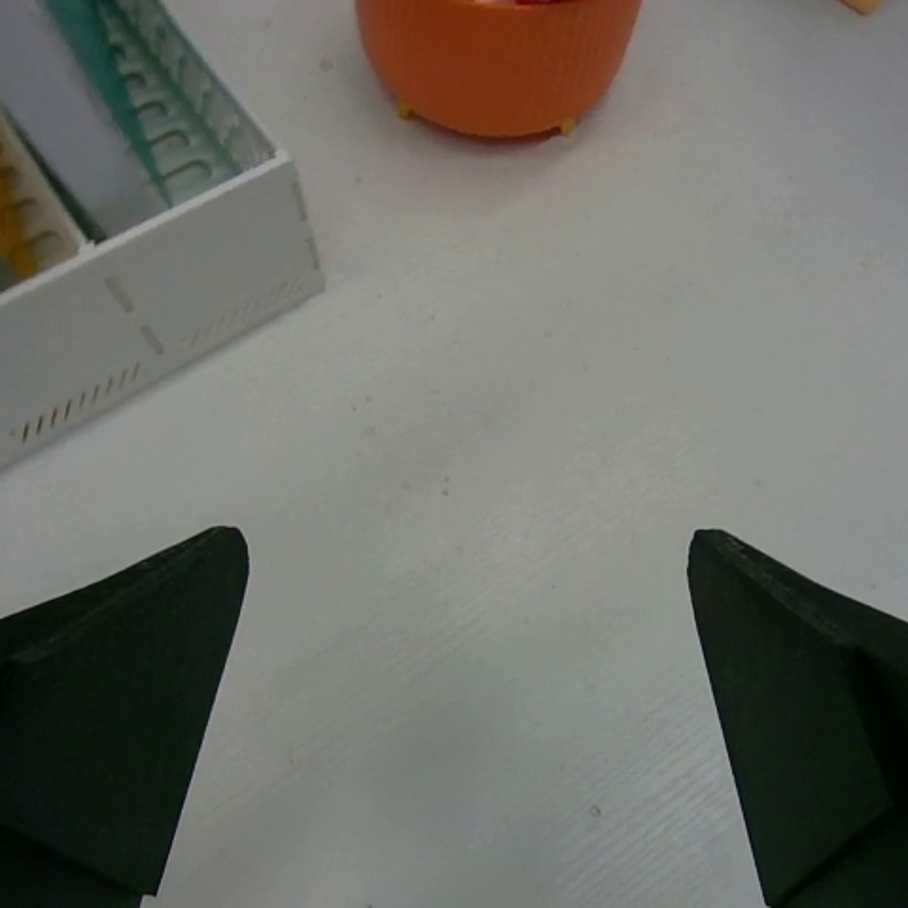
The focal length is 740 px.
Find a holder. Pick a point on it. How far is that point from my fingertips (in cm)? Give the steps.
Where the fingertips would meet: pixel (465, 545), depth ≈ 14.9 cm
Holder: pixel (494, 57), depth ≈ 33.2 cm
Forward = object depth - fingertip depth = 33.2 - 14.9 = 18.3 cm
Right of the fingertips ≈ 0.6 cm
Down from the fingertips ≈ -20.0 cm
Total distance = √(forward² + right² + down²) = √(18.3² + 0.6² + (-20.0)²) = 27.1 cm
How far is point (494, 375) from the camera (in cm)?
35.1
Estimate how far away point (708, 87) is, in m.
0.424
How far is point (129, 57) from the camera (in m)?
0.390
